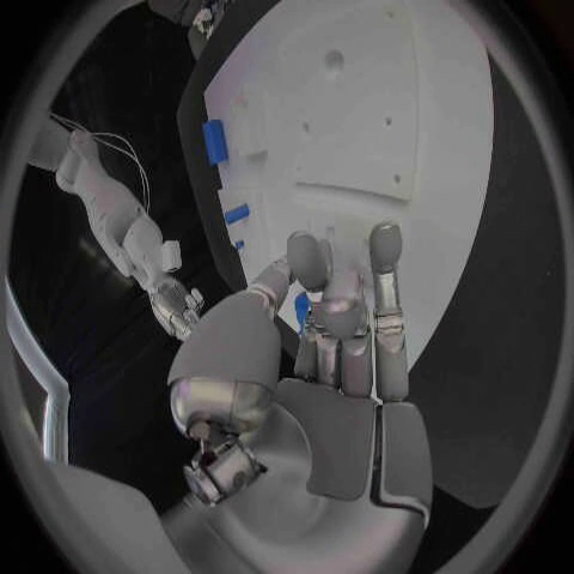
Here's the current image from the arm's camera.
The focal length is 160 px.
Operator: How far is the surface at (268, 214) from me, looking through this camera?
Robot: Around 22.2 cm
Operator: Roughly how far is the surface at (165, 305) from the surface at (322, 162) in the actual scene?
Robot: Around 28.9 cm
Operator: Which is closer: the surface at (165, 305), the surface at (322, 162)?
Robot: The surface at (322, 162)
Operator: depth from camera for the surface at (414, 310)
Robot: Around 12.3 cm
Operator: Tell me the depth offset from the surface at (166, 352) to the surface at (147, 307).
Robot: Around 29.4 cm
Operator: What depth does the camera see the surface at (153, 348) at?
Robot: Around 88.8 cm
